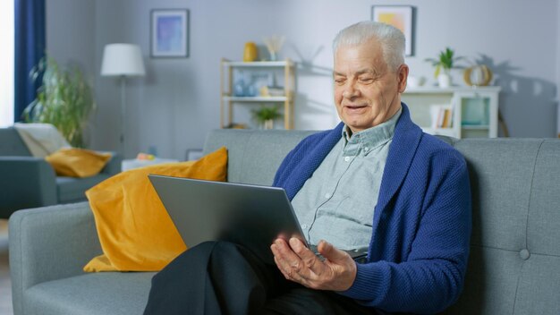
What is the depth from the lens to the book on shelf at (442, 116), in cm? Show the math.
Opposite edges: (441, 104), (441, 128)
True size parallel to the image plane ~ 21.9 cm
Apparent size = 128 - 104 = 24 px
Focal length ~ 620 px
Depth = focal length * true size / apparent size = 620 * 21.9 / 24 = 565.8 cm
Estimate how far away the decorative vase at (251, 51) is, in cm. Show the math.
Opposite edges: (250, 41), (250, 61)
True size parallel to the image plane ~ 20.2 cm
Apparent size = 61 - 41 = 20 px
Depth = focal length * true size / apparent size = 620 * 20.2 / 20 = 626.2 cm
